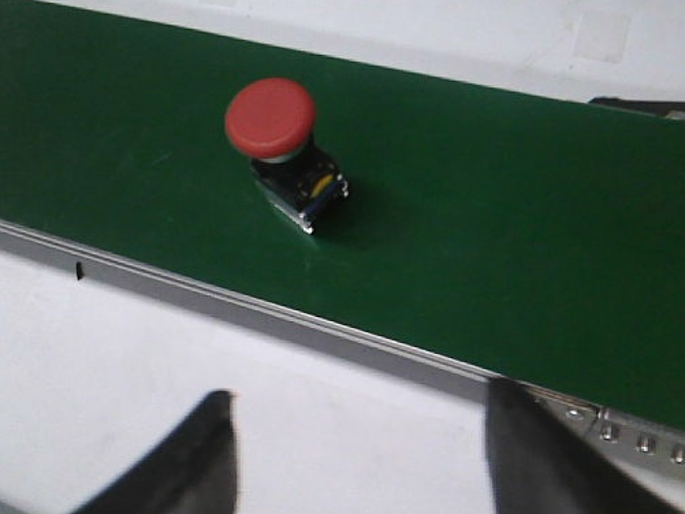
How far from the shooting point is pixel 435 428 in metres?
0.35

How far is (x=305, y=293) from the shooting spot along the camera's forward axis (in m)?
0.32

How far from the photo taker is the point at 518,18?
0.45 metres

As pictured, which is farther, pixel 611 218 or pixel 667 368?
pixel 611 218

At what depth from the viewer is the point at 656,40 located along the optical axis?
0.42 m

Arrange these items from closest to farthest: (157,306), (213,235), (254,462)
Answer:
1. (213,235)
2. (254,462)
3. (157,306)

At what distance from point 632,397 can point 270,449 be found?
0.19m

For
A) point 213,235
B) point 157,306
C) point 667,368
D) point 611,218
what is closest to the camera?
point 667,368

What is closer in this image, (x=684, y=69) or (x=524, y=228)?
(x=524, y=228)

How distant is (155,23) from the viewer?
0.41 meters

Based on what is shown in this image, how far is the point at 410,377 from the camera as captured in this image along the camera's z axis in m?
0.36

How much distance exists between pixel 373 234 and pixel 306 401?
107 millimetres

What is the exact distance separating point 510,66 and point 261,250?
0.22 meters

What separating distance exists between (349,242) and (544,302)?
0.10 m

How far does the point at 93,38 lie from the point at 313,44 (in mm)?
144

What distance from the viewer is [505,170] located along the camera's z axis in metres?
0.33

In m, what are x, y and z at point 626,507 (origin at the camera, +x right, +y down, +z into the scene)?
(0.031, 0.027, 0.074)

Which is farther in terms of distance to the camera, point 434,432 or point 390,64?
point 390,64

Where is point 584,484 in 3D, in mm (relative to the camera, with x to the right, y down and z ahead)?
(28, 27, 79)

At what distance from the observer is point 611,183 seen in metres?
0.31

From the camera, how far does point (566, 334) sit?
0.29 metres

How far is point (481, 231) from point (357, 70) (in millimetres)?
118

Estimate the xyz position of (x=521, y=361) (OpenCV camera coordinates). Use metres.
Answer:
(0.077, 0.045, 0.289)
